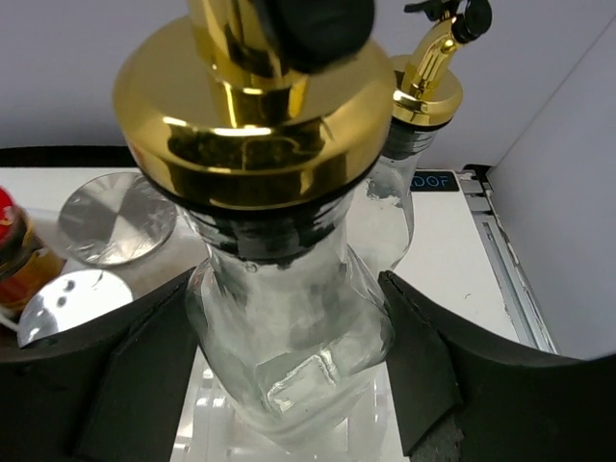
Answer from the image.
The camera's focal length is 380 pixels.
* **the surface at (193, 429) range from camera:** 269 mm
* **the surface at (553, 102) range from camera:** 410 mm
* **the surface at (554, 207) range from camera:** 417 mm
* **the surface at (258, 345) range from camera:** 97 mm
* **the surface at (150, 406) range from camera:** 97 mm
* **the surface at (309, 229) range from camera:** 64 mm
